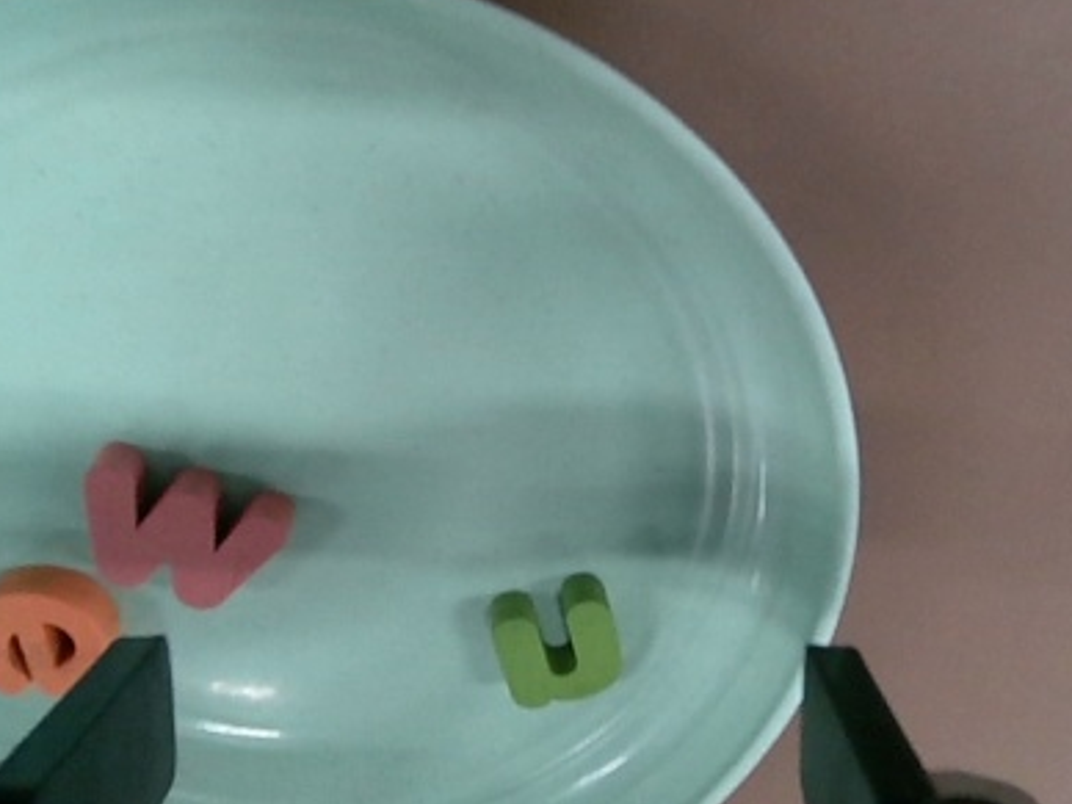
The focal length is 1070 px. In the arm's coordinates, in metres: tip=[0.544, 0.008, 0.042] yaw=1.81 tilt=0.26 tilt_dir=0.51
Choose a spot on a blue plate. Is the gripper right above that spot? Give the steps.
Blue plate: at (305, 225)
Where the gripper would land: (492, 517)
Offset right in the image ≈ -0.029 m
Offset up in the image ≈ 0.059 m
Image right, in the arm's axes = (cos(yaw), sin(yaw)) = (cos(1.81), sin(1.81)) = (-0.237, 0.972)
Image up, in the arm's axes = (-sin(yaw), cos(yaw)) = (-0.972, -0.237)
Move = offset right * image right + offset up * image up = -0.029 * (-0.237, 0.972) + 0.059 * (-0.972, -0.237) = (-0.050, -0.042) m
Goal = tip + move = (0.544, 0.008) + (-0.050, -0.042) = (0.494, -0.034) m
Distance to move = sqrt((-0.050)^2 + (-0.042)^2) = 0.065 m
Lined up (within 0.02 m)? 0.065 >= 0.02, so no
